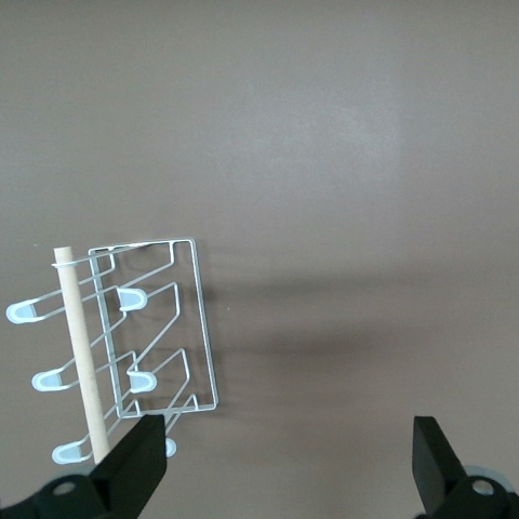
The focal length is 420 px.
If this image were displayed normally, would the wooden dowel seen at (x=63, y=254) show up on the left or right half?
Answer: Left
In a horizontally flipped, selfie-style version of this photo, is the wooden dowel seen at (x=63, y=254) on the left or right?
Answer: Right
